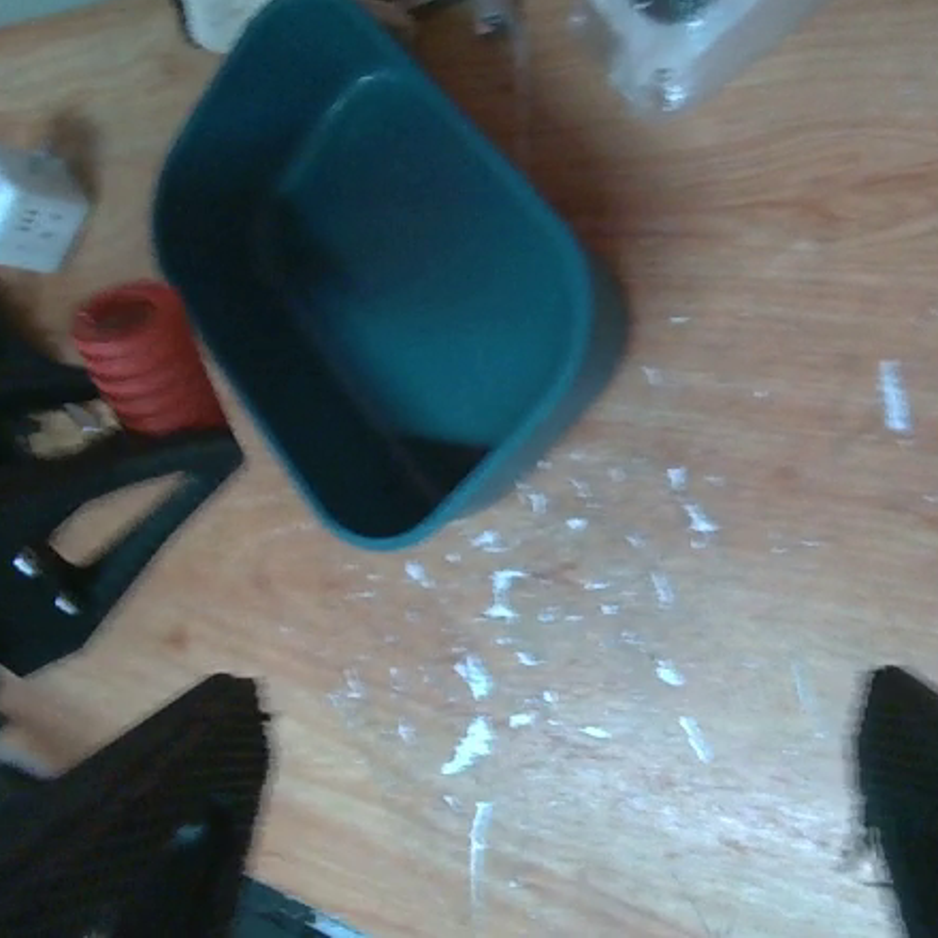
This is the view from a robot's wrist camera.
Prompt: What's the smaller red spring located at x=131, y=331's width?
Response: Edge to edge, the smaller red spring located at x=131, y=331 spans 1.1 inches.

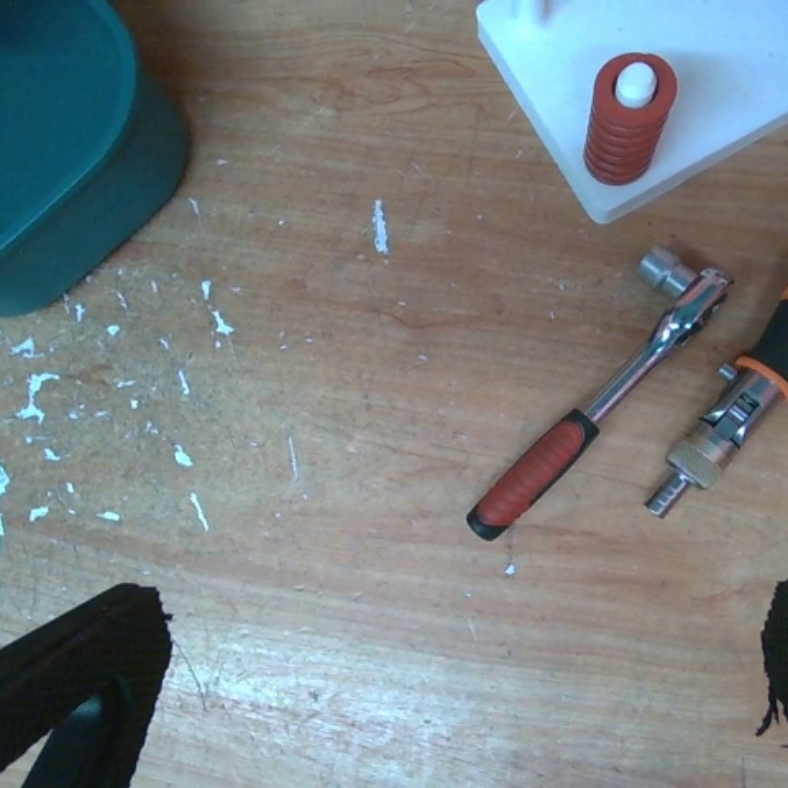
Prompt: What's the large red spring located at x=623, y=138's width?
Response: Edge to edge, the large red spring located at x=623, y=138 spans 1.1 inches.

